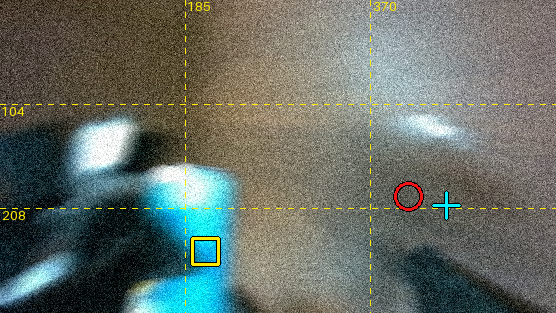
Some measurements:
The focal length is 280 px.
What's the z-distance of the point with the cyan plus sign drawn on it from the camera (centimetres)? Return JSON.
{"result_cm": 23}
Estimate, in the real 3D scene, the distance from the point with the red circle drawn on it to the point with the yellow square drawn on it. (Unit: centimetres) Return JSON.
{"result_cm": 19}
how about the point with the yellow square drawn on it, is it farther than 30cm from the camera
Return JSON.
{"result": false}
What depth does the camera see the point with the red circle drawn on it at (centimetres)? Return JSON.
{"result_cm": 26}
